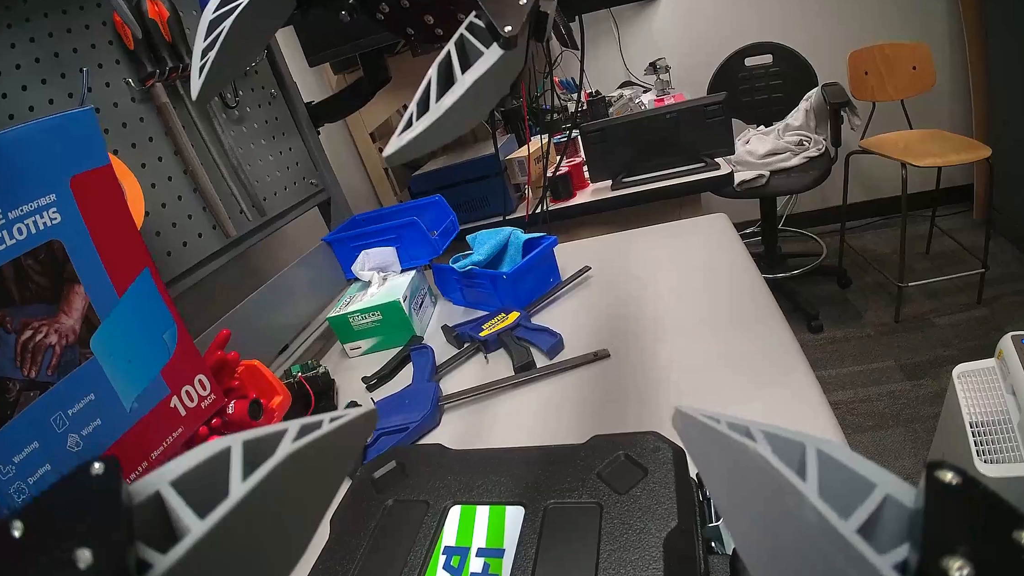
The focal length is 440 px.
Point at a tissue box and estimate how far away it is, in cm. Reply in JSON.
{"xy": [378, 321], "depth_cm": 62.0}
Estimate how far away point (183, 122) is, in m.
0.48
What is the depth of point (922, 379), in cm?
128.6
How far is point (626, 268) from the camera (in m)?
0.65
